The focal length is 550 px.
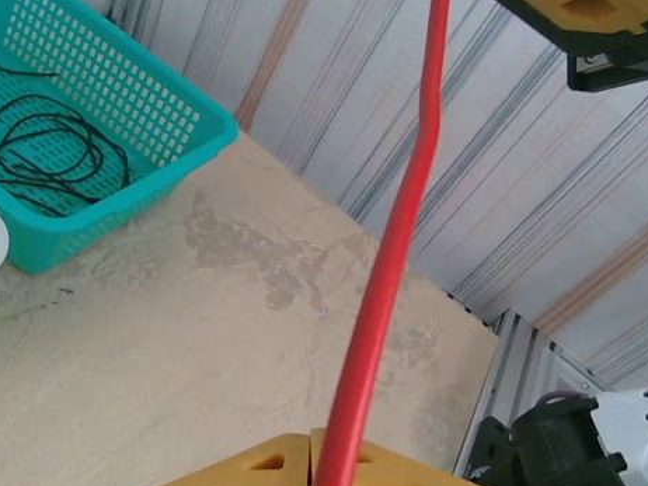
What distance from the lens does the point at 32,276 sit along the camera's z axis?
45.1 cm

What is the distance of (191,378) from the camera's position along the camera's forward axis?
459 mm

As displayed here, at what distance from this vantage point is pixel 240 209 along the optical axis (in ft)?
2.092

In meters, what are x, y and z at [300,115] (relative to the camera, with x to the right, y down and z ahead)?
(-0.034, -0.181, 0.784)

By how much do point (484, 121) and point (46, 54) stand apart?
0.517 meters

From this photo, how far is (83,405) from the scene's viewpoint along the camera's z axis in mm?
400

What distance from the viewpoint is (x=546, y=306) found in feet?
2.447

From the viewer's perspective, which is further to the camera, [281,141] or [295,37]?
[281,141]

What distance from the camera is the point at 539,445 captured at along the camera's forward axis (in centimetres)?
43.3

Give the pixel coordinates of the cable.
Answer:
[399,243]

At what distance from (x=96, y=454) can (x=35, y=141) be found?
0.334 metres

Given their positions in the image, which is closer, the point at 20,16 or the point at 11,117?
the point at 11,117

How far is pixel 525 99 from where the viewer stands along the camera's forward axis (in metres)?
0.650

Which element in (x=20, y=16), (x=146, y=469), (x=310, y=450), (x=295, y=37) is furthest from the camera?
(x=295, y=37)

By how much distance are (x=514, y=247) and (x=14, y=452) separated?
23.95 inches

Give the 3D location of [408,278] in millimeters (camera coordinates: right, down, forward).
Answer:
(108, 46, 705)

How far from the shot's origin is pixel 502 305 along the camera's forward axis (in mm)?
772

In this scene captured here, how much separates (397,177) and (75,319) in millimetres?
466
